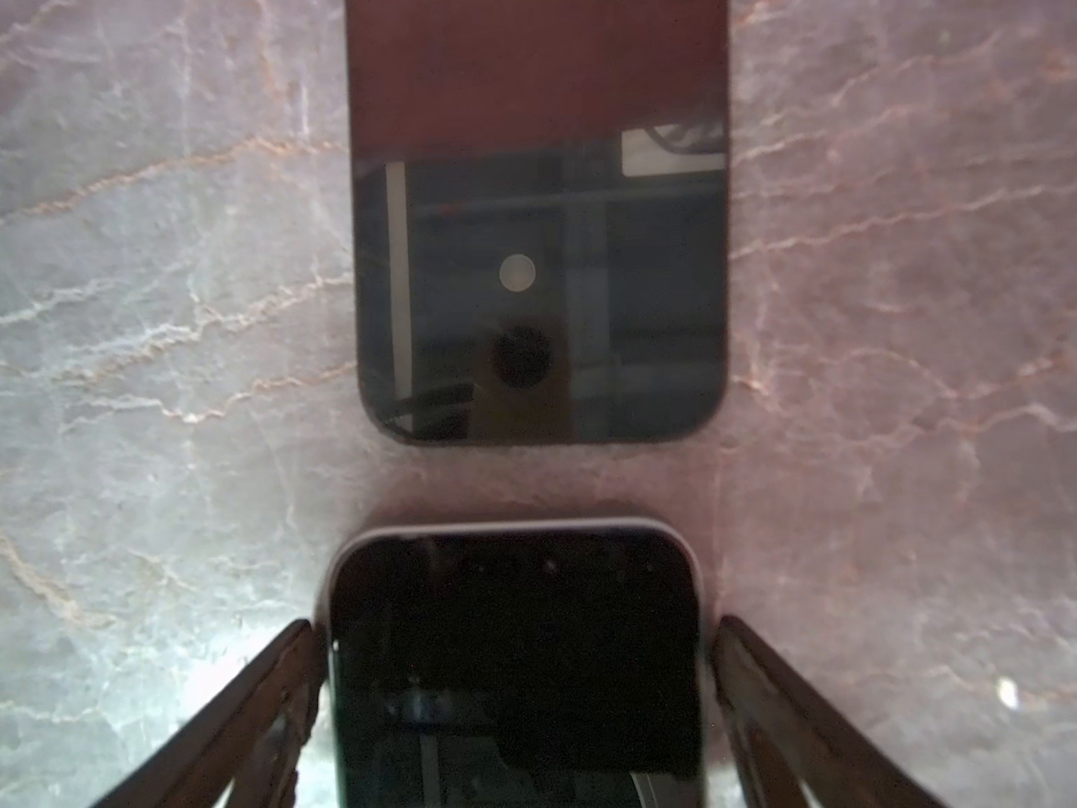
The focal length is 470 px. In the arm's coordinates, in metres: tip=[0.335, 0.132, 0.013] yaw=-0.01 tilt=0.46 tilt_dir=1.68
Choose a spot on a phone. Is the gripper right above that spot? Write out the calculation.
Phone: pixel (517, 662)
Where the gripper would land: (503, 648)
Offset right in the image ≈ 0.003 m
Offset up in the image ≈ 0.001 m
Image right, in the arm's axes = (cos(yaw), sin(yaw)) = (cos(-0.01), sin(-0.01)) = (1.000, -0.010)
Image up, in the arm's axes = (-sin(yaw), cos(yaw)) = (0.010, 1.000)
Move = offset right · image right + offset up · image up = 0.003 · (1.000, -0.010) + 0.001 · (0.010, 1.000) = (0.003, 0.001) m
New position = tip + move = (0.335, 0.132) + (0.003, 0.001) = (0.338, 0.133) m
Length of the move = √(0.003² + 0.001²) = 0.003 m
Lined up (within 0.02 m)? 0.003 < 0.02, so yes
